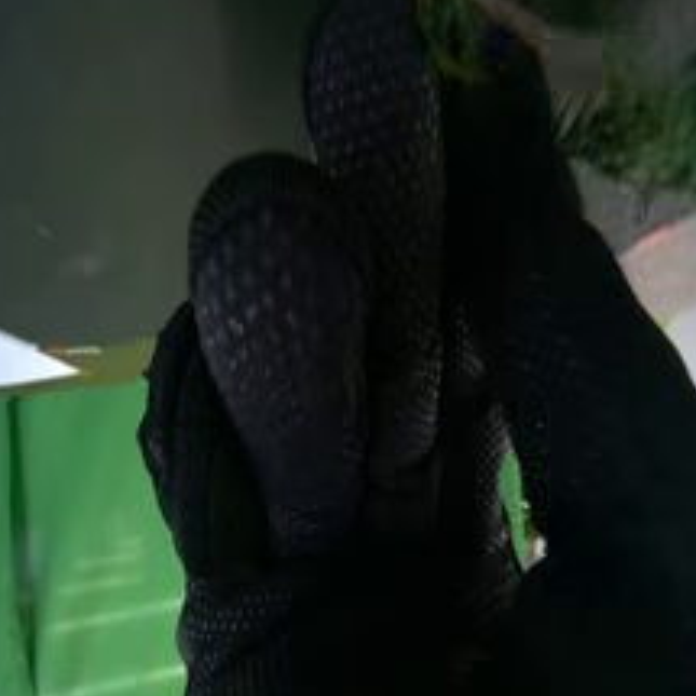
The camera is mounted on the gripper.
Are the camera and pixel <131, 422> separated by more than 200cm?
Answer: no
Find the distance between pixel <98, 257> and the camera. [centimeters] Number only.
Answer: 18.6
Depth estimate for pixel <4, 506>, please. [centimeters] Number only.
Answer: 109.6
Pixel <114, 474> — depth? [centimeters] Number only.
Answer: 115.8
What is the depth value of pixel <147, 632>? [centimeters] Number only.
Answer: 113.7
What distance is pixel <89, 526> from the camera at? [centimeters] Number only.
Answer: 113.2
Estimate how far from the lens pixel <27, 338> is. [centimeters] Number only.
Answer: 25.7
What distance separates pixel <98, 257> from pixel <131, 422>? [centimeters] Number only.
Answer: 116.0
